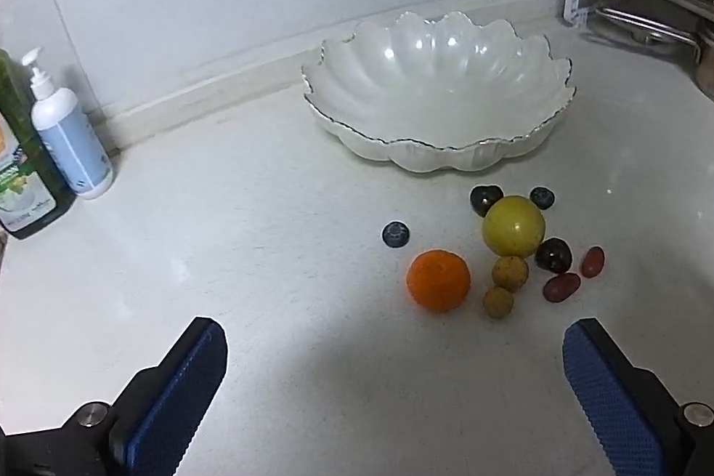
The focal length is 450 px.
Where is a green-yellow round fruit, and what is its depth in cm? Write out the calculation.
Position in the image: (514, 224)
Opposite edges: (482, 224), (544, 228)
Size in pixels = √((544 - 482)² + (228 - 224)²) = 62 px
Real size ≈ 4.9 cm
Depth = focal length × real size / size in pixels = 450 × 4.9 / 62 = 35.6 cm
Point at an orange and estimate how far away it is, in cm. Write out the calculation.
Position in the image: (437, 277)
Opposite edges: (408, 270), (468, 291)
Size in pixels = √((468 - 408)² + (291 - 270)²) = 64 px
Real size ≈ 4.6 cm
Depth = focal length × real size / size in pixels = 450 × 4.6 / 64 = 32.3 cm
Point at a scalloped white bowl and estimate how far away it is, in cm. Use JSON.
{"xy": [418, 93], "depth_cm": 52.3}
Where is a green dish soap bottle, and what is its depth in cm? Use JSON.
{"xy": [38, 195], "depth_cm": 39.1}
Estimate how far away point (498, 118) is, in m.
0.475
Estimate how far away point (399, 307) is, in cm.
32.8
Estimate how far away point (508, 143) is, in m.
0.361
